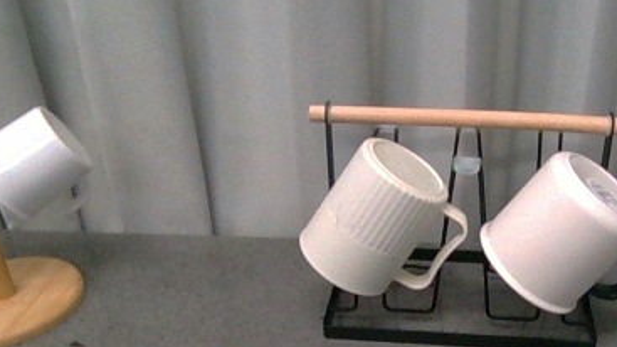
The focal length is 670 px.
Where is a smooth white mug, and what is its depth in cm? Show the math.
Location: (27, 164)
Edge pixels: (7, 125), (51, 199)
Size in the image = √((51 − 7)² + (199 − 125)²) = 86 px
Actual size ≈ 6.5 cm
Distance from the camera = focal length × actual size / size in the image = 670 × 6.5 / 86 = 50.6 cm
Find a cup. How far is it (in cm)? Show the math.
Location: (387, 199)
Edge pixels: (344, 288), (430, 167)
Size in the image = √((430 − 344)² + (288 − 167)²) = 148 px
Actual size ≈ 11.2 cm
Distance from the camera = focal length × actual size / size in the image = 670 × 11.2 / 148 = 50.7 cm
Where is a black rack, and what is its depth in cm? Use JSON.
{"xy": [439, 315], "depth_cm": 57.8}
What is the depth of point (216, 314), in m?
0.586
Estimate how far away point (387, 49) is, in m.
0.629
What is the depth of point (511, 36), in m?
0.624
